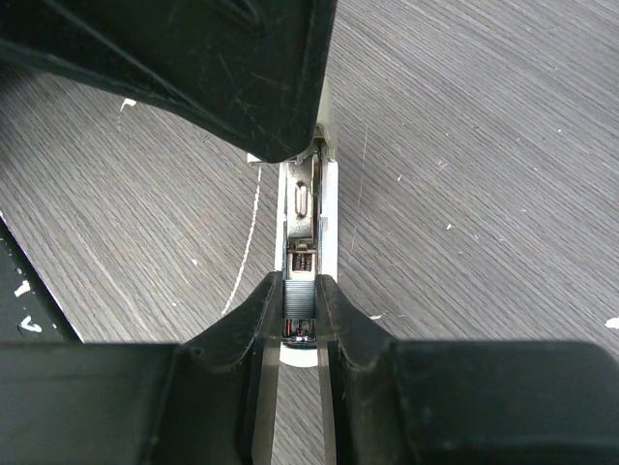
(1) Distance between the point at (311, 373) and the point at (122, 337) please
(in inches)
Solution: 3.8 inches
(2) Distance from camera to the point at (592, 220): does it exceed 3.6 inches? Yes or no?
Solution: yes
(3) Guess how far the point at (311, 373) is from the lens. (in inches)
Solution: 6.8 inches
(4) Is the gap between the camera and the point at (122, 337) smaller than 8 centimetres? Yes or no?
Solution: no
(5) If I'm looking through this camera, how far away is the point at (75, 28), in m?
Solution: 0.054 metres
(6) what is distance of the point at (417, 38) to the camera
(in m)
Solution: 0.218 metres
